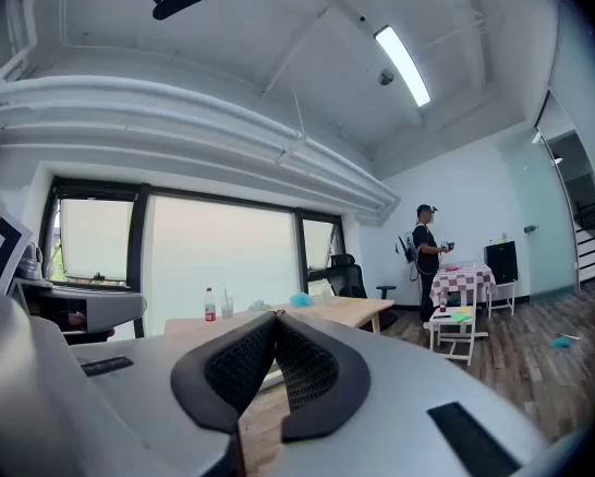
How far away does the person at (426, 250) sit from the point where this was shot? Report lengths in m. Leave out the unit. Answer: 1.86
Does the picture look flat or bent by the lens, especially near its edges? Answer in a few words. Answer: Bent, with wide-angle fisheye distortion
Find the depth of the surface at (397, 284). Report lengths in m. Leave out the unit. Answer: 2.75
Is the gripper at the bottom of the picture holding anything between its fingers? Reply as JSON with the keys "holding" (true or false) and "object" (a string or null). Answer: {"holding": false, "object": null}
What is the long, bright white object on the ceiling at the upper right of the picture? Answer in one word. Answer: Light
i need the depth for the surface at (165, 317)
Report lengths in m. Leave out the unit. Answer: 1.00
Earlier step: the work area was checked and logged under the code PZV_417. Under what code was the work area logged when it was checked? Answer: The work area was logged under the code PZV_417.
